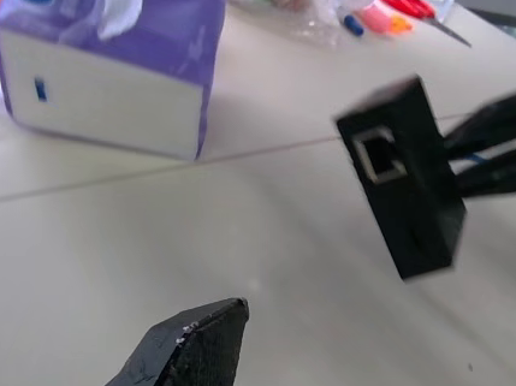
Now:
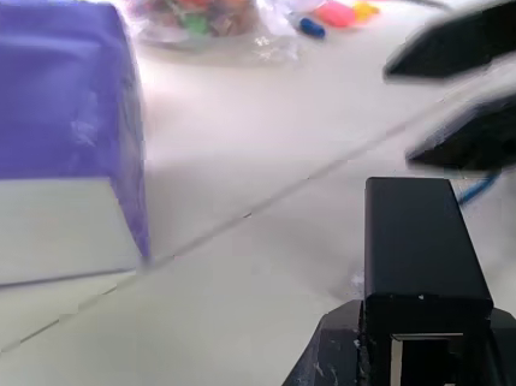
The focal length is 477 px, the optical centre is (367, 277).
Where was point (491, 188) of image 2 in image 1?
hidden
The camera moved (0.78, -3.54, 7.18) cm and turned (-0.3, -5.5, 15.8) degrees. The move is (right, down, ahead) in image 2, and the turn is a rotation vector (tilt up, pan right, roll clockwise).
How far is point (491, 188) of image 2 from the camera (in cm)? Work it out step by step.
Same point in image 1: hidden, so can't triangulate
Depth by eye: about 25.3 cm
